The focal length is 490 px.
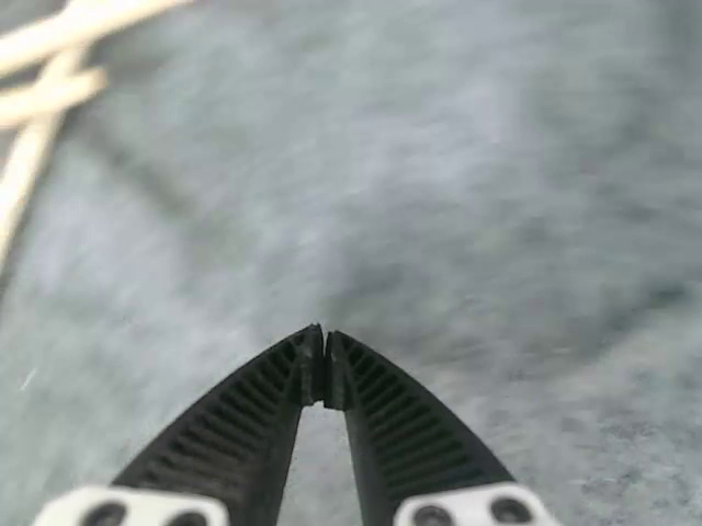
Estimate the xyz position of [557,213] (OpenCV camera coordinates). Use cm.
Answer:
(4.8, -1.2, 12.0)

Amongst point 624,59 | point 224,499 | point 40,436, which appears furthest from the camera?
point 40,436

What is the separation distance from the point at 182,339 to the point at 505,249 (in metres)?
0.086

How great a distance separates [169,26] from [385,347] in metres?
0.091

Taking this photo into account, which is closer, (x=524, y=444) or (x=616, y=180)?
(x=616, y=180)

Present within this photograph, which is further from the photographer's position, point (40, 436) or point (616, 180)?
point (40, 436)

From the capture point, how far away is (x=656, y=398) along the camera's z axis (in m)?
0.136

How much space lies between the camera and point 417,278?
125 mm

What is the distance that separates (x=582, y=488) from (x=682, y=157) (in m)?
0.097

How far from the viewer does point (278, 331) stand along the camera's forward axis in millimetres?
129

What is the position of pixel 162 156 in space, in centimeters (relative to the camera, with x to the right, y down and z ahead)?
(-4.6, -2.5, 11.5)

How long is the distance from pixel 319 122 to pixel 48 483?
133 mm

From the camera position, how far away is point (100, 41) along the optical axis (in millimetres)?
107

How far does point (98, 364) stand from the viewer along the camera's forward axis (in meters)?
0.132

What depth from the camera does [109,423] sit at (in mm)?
138

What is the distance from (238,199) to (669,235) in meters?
0.105

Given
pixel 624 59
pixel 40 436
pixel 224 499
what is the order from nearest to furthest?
1. pixel 224 499
2. pixel 624 59
3. pixel 40 436

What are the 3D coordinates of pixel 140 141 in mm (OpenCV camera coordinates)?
(-50, -28, 114)

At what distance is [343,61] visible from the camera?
0.109m

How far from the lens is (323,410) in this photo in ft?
0.451

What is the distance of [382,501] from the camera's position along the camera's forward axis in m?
0.081

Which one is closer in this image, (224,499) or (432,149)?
(224,499)

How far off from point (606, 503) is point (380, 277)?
0.327ft
